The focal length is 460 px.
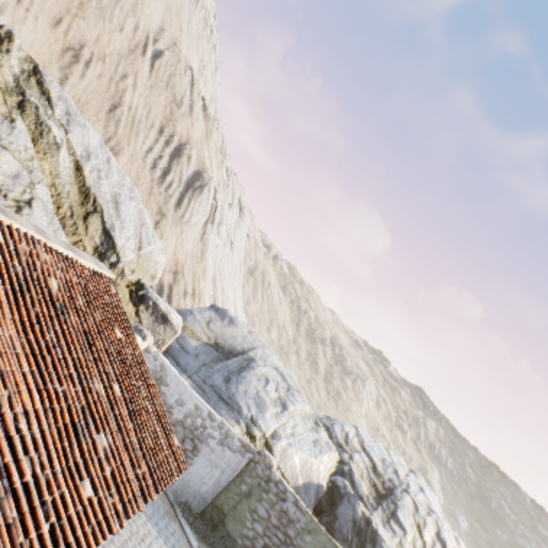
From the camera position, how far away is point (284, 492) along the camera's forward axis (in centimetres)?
1572

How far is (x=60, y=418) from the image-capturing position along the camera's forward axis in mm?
5151

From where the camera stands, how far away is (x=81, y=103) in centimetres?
3430

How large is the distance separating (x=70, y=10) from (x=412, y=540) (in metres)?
43.3

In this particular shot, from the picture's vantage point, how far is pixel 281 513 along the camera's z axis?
1560cm

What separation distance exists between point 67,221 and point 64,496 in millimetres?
12005

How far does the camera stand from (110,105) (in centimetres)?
3771

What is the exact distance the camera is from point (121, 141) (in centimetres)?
3727

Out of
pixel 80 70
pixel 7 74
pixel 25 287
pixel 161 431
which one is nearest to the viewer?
pixel 25 287

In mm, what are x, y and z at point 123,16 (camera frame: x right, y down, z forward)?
(-14977, -25454, 43439)

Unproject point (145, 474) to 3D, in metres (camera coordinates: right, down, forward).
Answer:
(-1.94, 2.95, 6.80)

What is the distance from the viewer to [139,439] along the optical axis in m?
7.23

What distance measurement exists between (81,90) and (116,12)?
42.8 ft

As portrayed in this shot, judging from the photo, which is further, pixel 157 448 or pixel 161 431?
pixel 161 431

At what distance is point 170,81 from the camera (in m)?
48.4

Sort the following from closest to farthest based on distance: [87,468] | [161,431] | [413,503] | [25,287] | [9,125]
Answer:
[87,468], [25,287], [161,431], [9,125], [413,503]

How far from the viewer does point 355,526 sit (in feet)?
60.7

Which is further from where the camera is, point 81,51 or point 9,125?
point 81,51

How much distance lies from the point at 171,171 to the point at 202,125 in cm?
1425

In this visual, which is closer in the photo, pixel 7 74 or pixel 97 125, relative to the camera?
pixel 7 74

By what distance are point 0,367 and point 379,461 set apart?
25.3 metres

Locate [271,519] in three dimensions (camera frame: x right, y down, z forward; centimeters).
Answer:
(-19, 799, 1557)

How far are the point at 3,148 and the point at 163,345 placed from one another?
28.8ft
